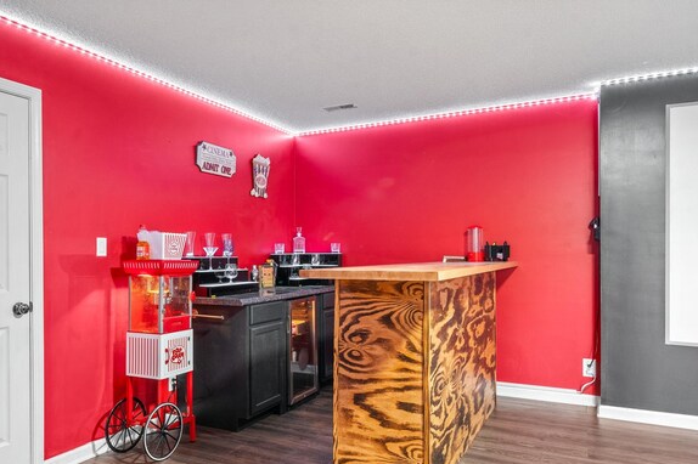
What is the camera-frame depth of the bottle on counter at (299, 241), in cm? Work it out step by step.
Edge pixels: (299, 226), (299, 253)
True size across the line of sight ~ 28.7 cm
Apparent size = 253 - 226 = 27 px
Focal length ~ 520 px
Depth = focal length * true size / apparent size = 520 * 28.7 / 27 = 552.7 cm
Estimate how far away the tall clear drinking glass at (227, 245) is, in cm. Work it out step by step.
Edge pixels: (227, 232), (228, 258)
True size across the line of sight ~ 21.9 cm
Apparent size = sqrt((228 - 227)**2 + (258 - 232)**2) = 26 px
Depth = focal length * true size / apparent size = 520 * 21.9 / 26 = 438.0 cm
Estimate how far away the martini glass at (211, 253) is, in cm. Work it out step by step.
Edge pixels: (207, 232), (212, 269)
True size across the line of sight ~ 30.4 cm
Apparent size = sqrt((212 - 207)**2 + (269 - 232)**2) = 37 px
Depth = focal length * true size / apparent size = 520 * 30.4 / 37 = 427.2 cm
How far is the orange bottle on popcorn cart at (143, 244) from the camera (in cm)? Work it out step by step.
Edge pixels: (142, 224), (142, 259)
True size across the line of sight ~ 23.0 cm
Apparent size = 259 - 224 = 35 px
Depth = focal length * true size / apparent size = 520 * 23.0 / 35 = 341.7 cm
